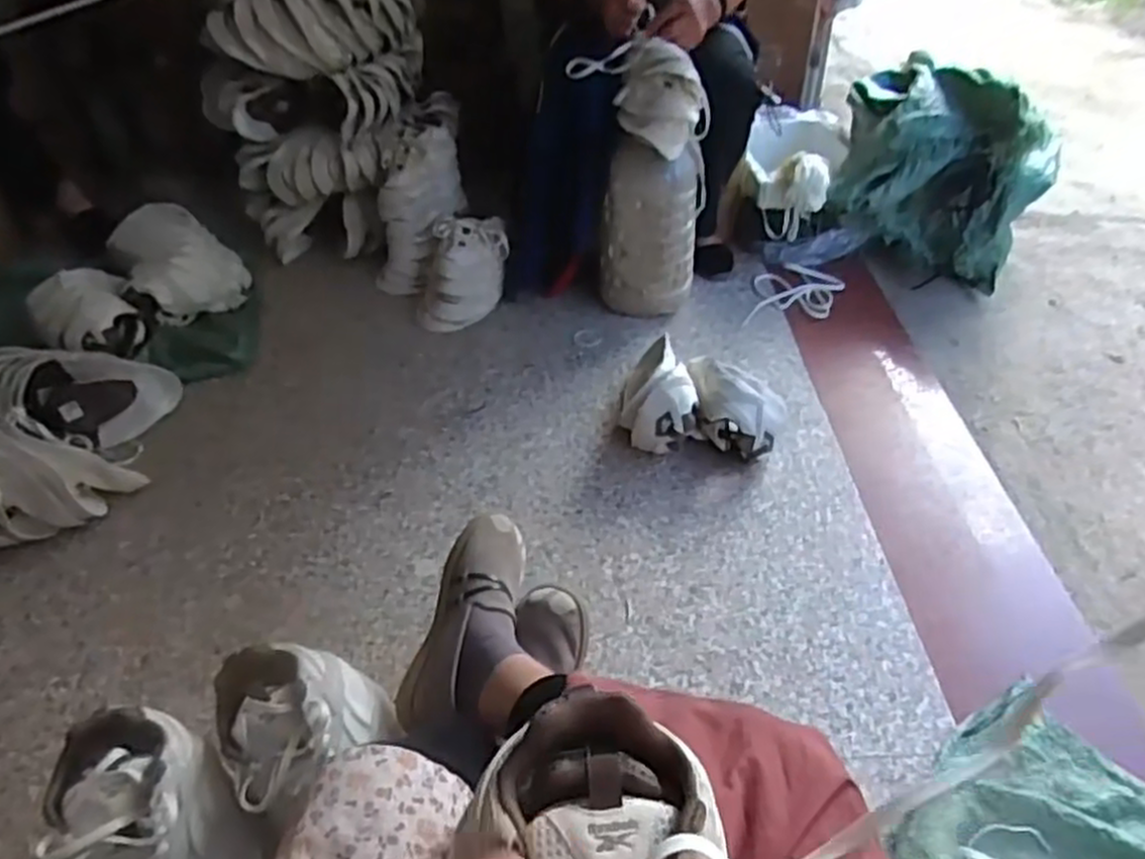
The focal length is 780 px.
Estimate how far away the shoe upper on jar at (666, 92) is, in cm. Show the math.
Edges: (667, 41), (667, 160)
Physical span: about 20.0 cm
Span in pixels = 160 - 41 = 119 px
Distance from the camera = focal length * physical span / span in pixels = 780 * 20.0 / 119 = 131.1 cm
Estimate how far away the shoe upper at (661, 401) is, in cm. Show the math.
Edges: (664, 334), (664, 454)
Physical span: about 19.3 cm
Span in pixels = 454 - 334 = 120 px
Distance from the camera = focal length * physical span / span in pixels = 780 * 19.3 / 120 = 125.5 cm
